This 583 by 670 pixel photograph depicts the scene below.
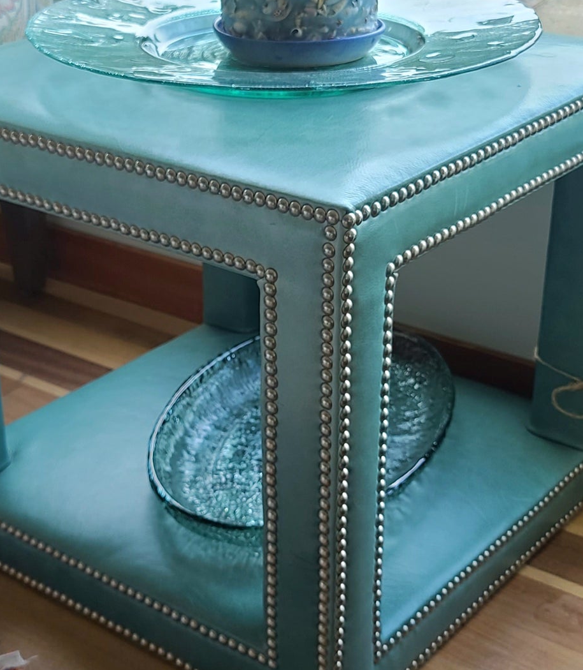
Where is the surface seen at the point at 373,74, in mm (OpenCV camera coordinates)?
(58, -185, 804)

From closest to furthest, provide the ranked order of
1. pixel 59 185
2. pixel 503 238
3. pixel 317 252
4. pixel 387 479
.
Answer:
1. pixel 317 252
2. pixel 59 185
3. pixel 387 479
4. pixel 503 238

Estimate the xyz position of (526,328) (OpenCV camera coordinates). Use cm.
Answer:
(27, -1, 128)

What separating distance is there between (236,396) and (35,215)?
541 millimetres

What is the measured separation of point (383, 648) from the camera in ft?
2.84

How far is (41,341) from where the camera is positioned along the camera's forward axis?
1.47 m

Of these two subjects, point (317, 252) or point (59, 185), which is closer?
point (317, 252)

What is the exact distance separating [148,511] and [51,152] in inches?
14.2

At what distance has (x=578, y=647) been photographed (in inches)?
37.9

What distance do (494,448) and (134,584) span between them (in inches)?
15.5

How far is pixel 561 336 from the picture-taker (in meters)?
1.08

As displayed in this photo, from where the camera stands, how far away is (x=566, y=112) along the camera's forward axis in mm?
840

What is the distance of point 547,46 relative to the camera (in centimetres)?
96

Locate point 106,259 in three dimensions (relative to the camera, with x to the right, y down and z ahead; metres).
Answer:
(-0.26, -0.11, 1.59)

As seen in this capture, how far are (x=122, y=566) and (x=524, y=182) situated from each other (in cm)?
46

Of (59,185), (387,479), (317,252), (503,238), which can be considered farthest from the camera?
(503,238)

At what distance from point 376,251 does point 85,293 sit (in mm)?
977

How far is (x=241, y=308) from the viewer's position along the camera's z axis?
1.33 metres

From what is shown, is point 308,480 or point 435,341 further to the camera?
point 435,341

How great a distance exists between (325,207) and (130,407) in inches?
22.3

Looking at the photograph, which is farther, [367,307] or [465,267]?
[465,267]

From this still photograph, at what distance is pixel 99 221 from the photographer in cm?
80

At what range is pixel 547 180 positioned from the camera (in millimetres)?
842
